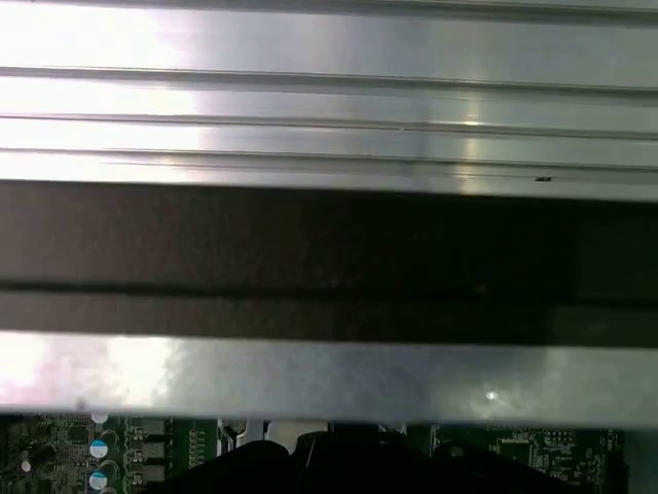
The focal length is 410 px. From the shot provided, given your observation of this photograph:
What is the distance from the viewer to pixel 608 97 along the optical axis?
20.8 centimetres

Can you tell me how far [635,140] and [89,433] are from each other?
30.4 cm

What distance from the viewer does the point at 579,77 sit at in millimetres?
207

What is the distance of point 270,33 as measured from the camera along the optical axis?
20.1 centimetres

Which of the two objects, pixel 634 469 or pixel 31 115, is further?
pixel 31 115

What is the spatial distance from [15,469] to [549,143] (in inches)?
11.78

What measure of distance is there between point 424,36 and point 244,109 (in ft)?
0.320

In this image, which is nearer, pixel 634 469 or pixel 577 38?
pixel 634 469

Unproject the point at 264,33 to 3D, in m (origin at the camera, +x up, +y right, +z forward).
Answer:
(0.108, -0.031, 0.201)

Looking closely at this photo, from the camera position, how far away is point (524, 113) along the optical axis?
0.684 ft

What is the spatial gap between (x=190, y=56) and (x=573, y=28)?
19.4 centimetres

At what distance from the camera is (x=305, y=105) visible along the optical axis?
8.13 inches

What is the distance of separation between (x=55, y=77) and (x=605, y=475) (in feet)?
1.070

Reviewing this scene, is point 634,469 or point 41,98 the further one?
point 41,98

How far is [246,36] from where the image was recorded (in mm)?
201

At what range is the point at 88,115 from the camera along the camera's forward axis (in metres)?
0.205

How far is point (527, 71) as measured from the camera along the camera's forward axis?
0.675 feet

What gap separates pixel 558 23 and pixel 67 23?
0.808ft

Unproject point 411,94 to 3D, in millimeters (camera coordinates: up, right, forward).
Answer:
(80, 43, 206)

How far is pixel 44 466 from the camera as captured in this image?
0.181m

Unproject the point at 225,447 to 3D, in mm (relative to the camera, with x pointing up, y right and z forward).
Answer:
(-86, -45, 179)
